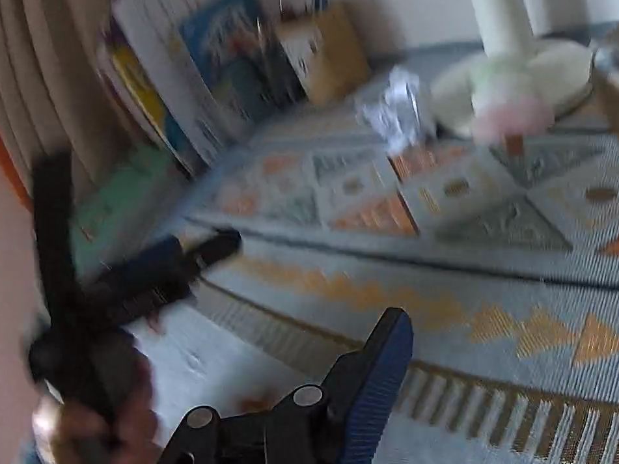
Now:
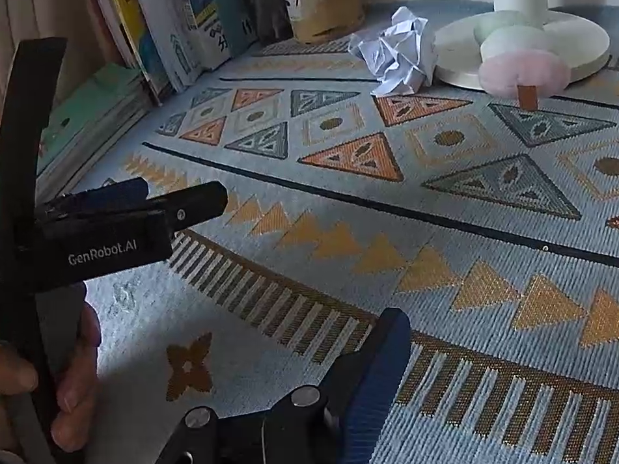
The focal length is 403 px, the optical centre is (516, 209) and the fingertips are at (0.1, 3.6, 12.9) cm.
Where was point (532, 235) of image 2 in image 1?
[531, 270]
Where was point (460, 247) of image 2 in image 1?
[470, 290]
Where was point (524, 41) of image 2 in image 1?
[507, 87]
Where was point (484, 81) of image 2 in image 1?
[479, 130]
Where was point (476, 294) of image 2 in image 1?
[485, 329]
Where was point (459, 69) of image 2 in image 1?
[459, 118]
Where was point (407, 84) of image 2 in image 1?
[412, 140]
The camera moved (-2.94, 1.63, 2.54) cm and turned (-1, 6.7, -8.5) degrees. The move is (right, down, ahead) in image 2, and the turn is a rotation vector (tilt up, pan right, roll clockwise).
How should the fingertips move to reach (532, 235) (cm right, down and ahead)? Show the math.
In image 1: (531, 270)
Lens distortion: small
Corrected for the turn = (531, 270) rotated by (1, -6.7, 8.5) degrees = (475, 261)
Disparity in x = 475 − 532 = -57 px
Pixels from centre = 475 − 516 = -41 px
Depth = (focal length × move right − pixels from centre × move ahead) / disparity = (403 × (-2.94) − (-41) × 2.54) / (-57) = (-1184.82 − (-104.14)) / (-57) = -1080.68 / (-57) = 19.0 cm
Right of the camera = (x − centre x) × depth / focal length = (532 − 516) × 19.0 / 403 = 0.8 cm
Down from the camera = (y − centre y) × depth / focal length = (235 − 209) × 19.0 / 403 = 1.2 cm
Offset = (right, down, depth) − fingertips = (0.8, 1.2, 19.0) − (0.1, 3.6, 12.9) = (0.7, -2.4, 6.1) cm
Between the fingers? no
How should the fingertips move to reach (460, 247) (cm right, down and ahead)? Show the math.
In image 1: (470, 290)
Lens distortion: small
Corrected for the turn = (470, 290) rotated by (1, -6.7, 8.5) degrees = (411, 273)
Disparity in x = 411 − 460 = -49 px
Pixels from centre = 411 − 516 = -105 px
Depth = (focal length × move right − pixels from centre × move ahead) / disparity = (403 × (-2.94) − (-105) × 2.54) / (-49) = (-1184.82 − (-266.7)) / (-49) = -918.12 / (-49) = 18.7 cm
Right of the camera = (x − centre x) × depth / focal length = (460 − 516) × 18.7 / 403 = -2.6 cm
Down from the camera = (y − centre y) × depth / focal length = (247 − 209) × 18.7 / 403 = 1.8 cm
Offset = (right, down, depth) − fingertips = (-2.6, 1.8, 18.7) − (0.1, 3.6, 12.9) = (-2.7, -1.8, 5.8) cm
Between the fingers? no
